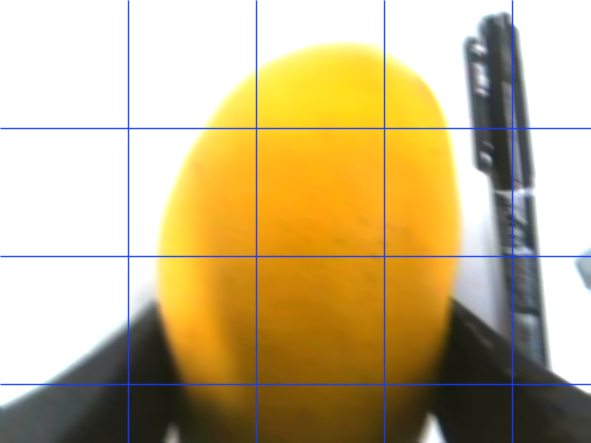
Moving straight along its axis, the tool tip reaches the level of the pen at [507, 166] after 0.9 inches.
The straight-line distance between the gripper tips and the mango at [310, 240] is 2.1 inches.
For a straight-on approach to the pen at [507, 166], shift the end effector 2.2 inches right and 1.6 inches up.
